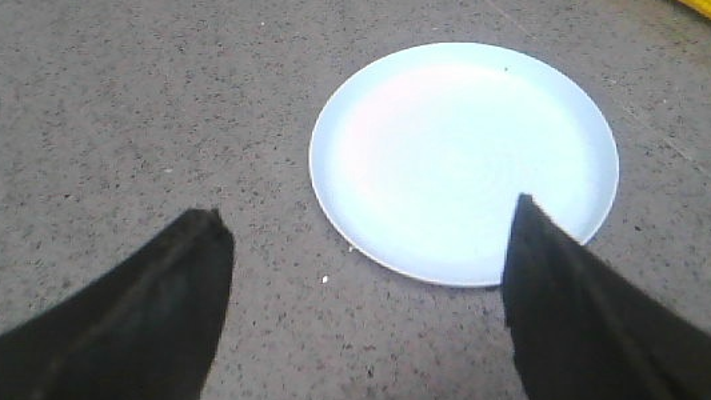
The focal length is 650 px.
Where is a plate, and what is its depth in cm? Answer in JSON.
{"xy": [434, 138], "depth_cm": 42.1}
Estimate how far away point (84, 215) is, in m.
0.41
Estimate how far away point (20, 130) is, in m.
0.46
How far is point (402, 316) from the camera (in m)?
0.35
